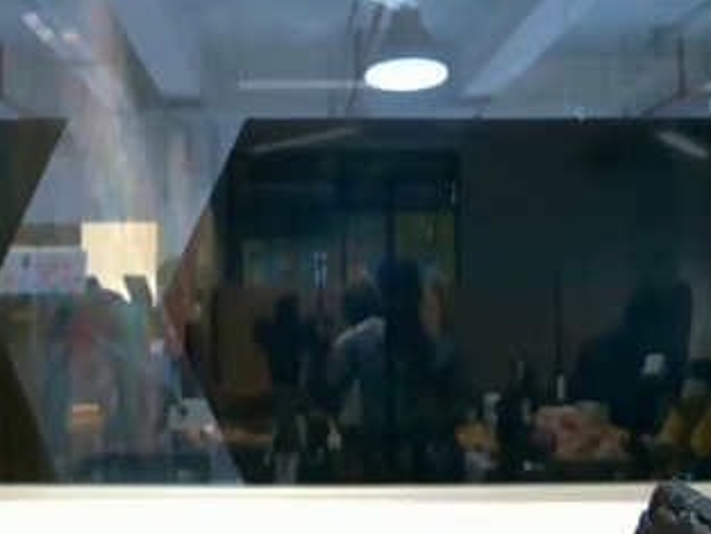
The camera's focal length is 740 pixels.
Guess how far pixel (500, 53) is from the lens. Report lengths in millimeters. No need to be exact. Answer: About 878 mm from the camera.
Work out how far pixel (589, 267) is from pixel (3, 87). Report lengths in millimeters. No need to be exact. Answer: That's roughly 710 mm.
Tell me how far into the scene pixel (203, 251) sits, measured from the camera. Report lengths in millimeters. No need to be exact. Answer: It's about 834 mm away.
